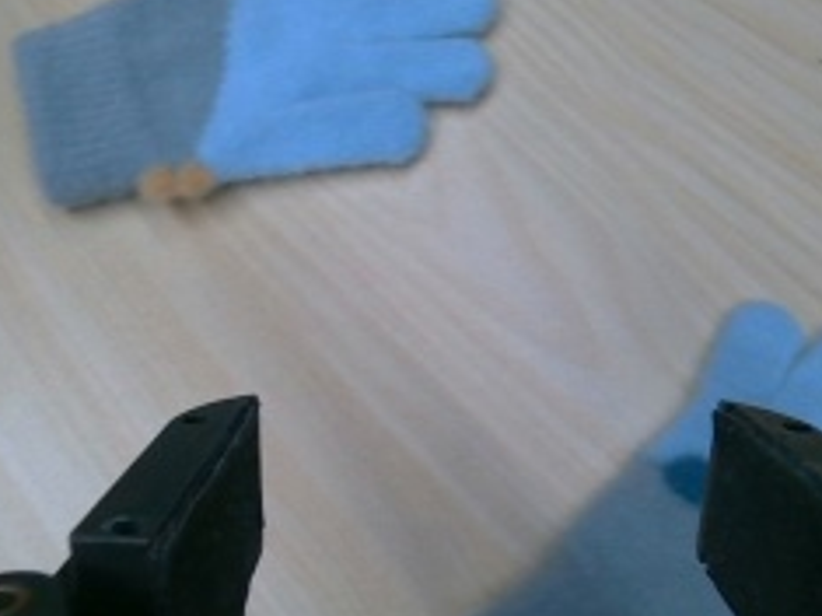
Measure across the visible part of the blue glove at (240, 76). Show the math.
Real span ~ 12.6 cm
Endpoints: (28, 112), (476, 37)
Span in the image = sqrt((476 - 28)**2 + (112 - 37)**2) = 454 px
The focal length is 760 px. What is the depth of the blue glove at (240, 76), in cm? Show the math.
Depth = focal length * real span / span in the image = 760 * 12.6 / 454 = 21.1 cm
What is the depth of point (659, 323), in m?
0.196
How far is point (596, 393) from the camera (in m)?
0.191
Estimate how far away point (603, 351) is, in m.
0.194
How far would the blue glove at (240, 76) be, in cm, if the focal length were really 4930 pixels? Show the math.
Depth = focal length * real span / span in the image = 4930 * 12.6 / 454 = 136.8 cm
